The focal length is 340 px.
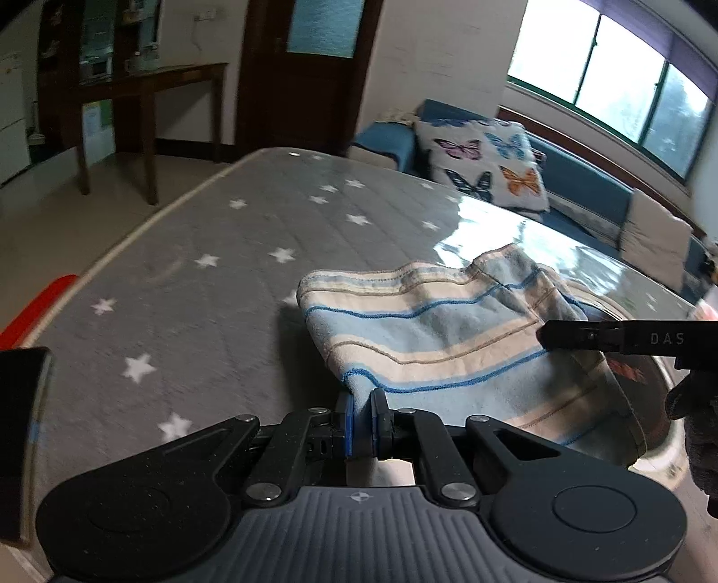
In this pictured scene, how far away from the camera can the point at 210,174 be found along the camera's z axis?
6.551 feet

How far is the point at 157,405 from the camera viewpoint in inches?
7.61

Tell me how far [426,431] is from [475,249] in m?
0.381

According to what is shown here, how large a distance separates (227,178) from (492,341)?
44.4 cm

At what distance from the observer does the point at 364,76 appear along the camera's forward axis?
1.599m

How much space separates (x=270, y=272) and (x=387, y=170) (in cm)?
37.4

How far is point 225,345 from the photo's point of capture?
0.797 feet

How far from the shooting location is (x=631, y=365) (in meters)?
0.320

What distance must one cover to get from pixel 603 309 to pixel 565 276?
3.10 inches

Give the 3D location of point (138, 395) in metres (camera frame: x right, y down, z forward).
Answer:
(-0.159, 0.057, 0.194)

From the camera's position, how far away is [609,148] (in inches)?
71.48

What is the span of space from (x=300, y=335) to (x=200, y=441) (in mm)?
186

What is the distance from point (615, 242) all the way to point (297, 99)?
2291mm

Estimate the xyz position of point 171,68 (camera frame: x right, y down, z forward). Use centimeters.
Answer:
(-117.4, -151.8, 136.8)

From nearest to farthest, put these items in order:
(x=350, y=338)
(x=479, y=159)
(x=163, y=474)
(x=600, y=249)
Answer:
(x=163, y=474), (x=350, y=338), (x=479, y=159), (x=600, y=249)

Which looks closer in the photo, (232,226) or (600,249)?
(232,226)

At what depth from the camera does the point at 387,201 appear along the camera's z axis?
47.3 centimetres

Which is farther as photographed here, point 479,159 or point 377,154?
point 479,159

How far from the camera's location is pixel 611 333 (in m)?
0.160

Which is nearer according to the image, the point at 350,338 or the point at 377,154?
the point at 350,338

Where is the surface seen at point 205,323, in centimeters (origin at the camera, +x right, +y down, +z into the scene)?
(-12.8, 0.6, 25.2)

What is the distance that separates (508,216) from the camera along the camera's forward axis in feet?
1.791

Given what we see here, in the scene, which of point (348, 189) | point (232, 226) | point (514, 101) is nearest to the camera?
point (232, 226)
